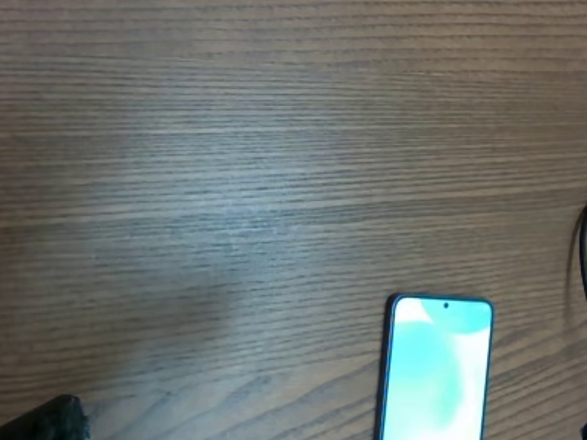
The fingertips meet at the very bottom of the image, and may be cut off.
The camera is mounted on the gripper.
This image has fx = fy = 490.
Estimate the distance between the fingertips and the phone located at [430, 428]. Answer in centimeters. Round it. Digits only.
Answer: 23
